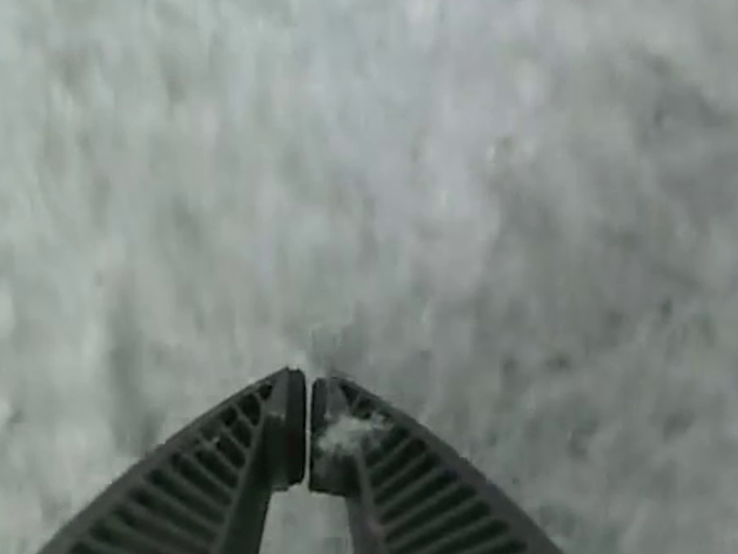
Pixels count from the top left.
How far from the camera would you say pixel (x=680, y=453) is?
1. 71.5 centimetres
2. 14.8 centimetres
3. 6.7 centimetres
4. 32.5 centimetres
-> 2.
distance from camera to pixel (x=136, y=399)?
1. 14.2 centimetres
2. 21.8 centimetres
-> 1.
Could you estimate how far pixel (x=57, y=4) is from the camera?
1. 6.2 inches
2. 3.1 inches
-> 1.
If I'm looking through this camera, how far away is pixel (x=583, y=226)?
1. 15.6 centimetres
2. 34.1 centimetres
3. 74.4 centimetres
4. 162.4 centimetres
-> 1.
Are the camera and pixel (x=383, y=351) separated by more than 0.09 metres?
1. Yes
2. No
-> 1.
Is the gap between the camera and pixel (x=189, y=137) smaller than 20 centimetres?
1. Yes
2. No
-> 1.
